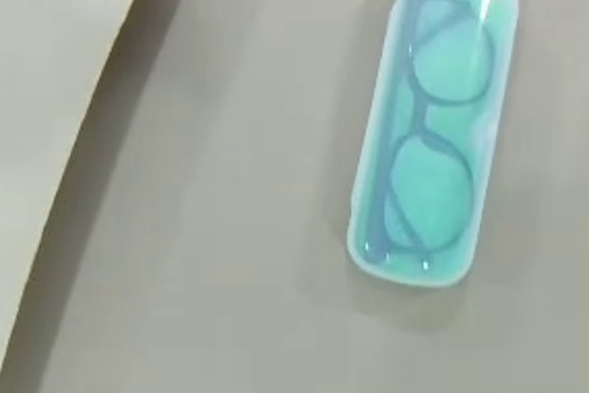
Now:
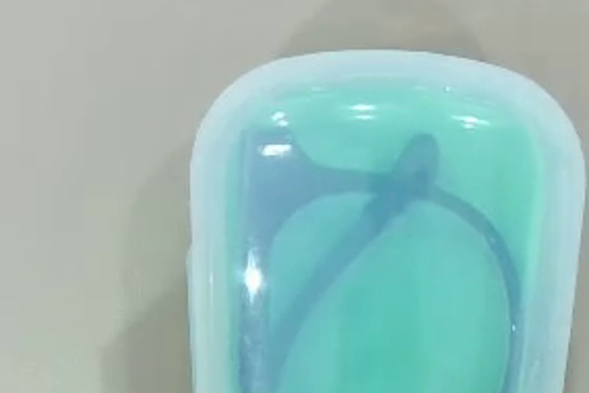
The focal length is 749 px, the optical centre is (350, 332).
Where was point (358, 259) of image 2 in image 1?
[454, 22]
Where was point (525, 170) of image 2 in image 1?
[508, 11]
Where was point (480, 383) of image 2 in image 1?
[489, 69]
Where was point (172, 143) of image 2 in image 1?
out of view
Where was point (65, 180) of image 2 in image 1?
out of view
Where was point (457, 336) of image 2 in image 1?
[483, 52]
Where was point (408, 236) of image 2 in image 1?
[471, 19]
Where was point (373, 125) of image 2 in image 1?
out of view
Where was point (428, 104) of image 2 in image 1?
out of view
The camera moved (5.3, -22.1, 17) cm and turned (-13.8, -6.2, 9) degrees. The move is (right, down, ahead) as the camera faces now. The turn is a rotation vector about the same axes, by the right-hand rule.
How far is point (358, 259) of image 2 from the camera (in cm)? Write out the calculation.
Same point in image 1: (454, 22)
Lens distortion: too large to triangulate
Depth ≈ 11.5 cm
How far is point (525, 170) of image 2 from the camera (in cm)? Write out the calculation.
Same point in image 1: (508, 11)
Lens distortion: too large to triangulate
Depth ≈ 11.3 cm
